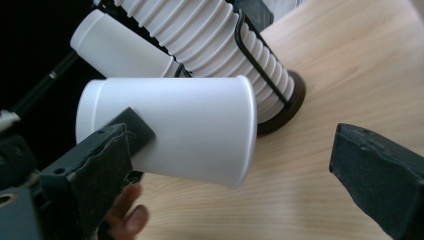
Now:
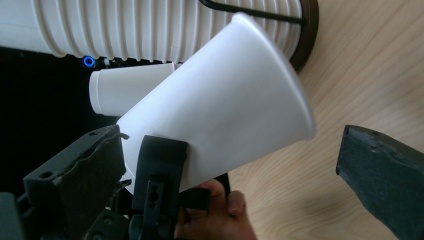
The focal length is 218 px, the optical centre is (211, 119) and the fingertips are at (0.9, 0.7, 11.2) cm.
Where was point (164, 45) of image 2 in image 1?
[183, 43]
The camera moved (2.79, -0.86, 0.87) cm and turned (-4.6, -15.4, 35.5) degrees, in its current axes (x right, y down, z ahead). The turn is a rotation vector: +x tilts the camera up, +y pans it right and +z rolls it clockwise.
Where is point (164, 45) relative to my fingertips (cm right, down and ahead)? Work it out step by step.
In image 1: (183, 43)
Lens distortion: small
With the camera's turn undone = (183, 43) rotated by (4.6, 15.4, -35.5) degrees = (194, 39)
Parallax in x = 194 − 164 = 30 px
Pixels from centre = 194 − 211 = -17 px
Depth = (focal length × move right − pixels from centre × move ahead) ÷ parallax = (218 × 2.79 − (-17) × 0.87) ÷ 30 = (608.22 − (-14.79)) ÷ 30 = 623.01 ÷ 30 = 20.8 cm
Right of the camera = (x − centre x) × depth ÷ focal length = (164 − 211) × 20.8 ÷ 218 = -4.5 cm
Down from the camera = (y − centre y) × depth ÷ focal length = (45 − 119) × 20.8 ÷ 218 = -7.1 cm
Offset = (right, down, depth) − fingertips = (-4.5, -7.1, 20.8) − (0.9, 0.7, 11.2) = (-5.4, -7.8, 9.6) cm
Would the fingertips close on that exact spot? no
